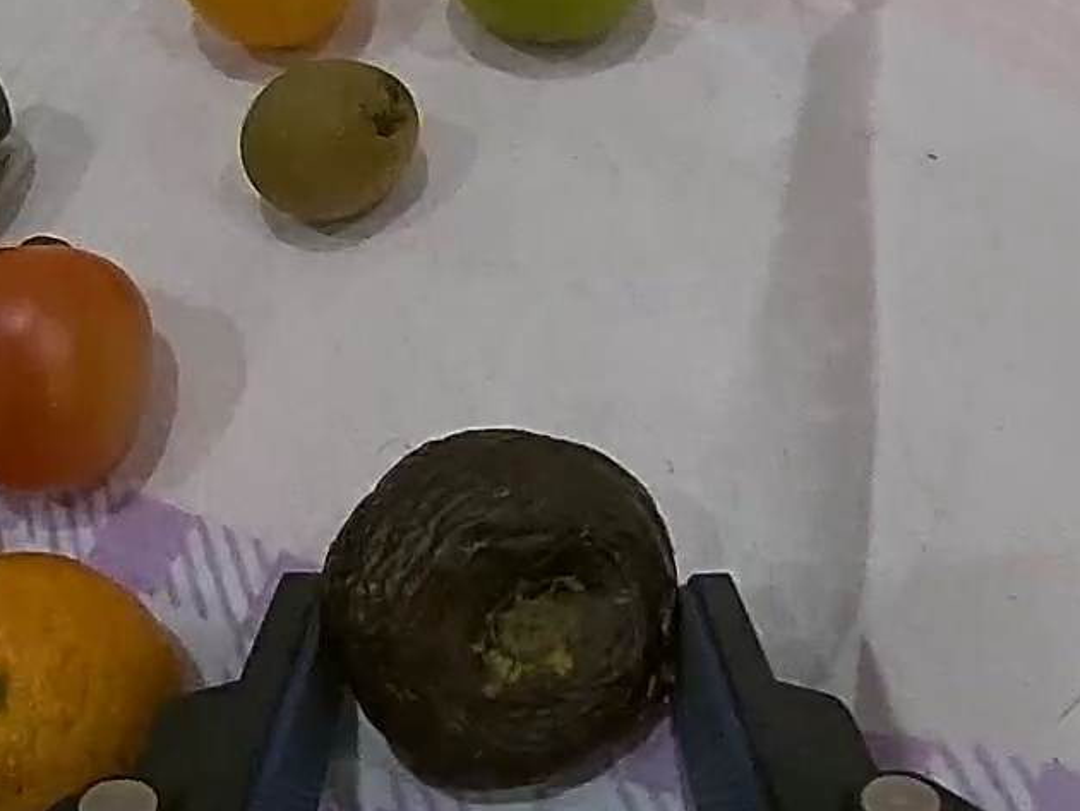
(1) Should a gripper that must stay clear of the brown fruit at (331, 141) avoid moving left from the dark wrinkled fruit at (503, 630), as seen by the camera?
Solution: yes
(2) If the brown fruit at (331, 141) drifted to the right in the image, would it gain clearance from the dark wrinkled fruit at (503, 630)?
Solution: no
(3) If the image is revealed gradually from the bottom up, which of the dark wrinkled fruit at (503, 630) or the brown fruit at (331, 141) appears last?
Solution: the brown fruit
